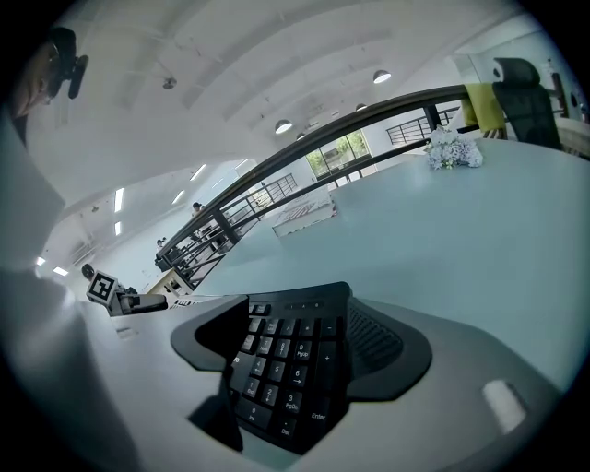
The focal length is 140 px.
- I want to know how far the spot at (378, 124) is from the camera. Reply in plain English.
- The camera is 431.5 centimeters from the spot at (378, 124).
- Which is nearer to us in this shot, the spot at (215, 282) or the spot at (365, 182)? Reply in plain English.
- I'd say the spot at (215, 282).
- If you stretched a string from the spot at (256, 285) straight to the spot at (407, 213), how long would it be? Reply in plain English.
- It comes to 30.1 centimeters.
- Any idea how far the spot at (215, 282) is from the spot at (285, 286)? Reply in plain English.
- Close to 24.9 centimeters.
